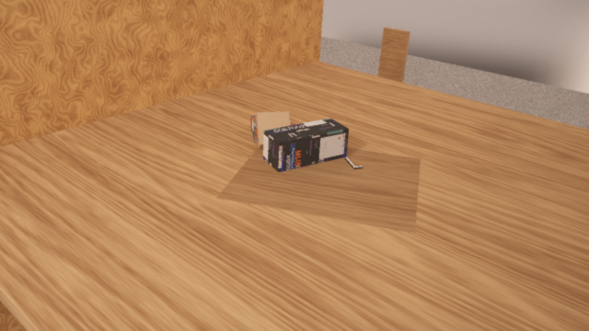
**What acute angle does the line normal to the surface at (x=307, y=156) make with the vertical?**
90 deg.

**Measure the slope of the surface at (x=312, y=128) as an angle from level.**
0 deg.

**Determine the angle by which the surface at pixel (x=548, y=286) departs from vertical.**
90 deg.

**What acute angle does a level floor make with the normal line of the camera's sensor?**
27 deg.

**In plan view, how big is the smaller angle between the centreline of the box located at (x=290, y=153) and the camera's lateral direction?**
30 deg.

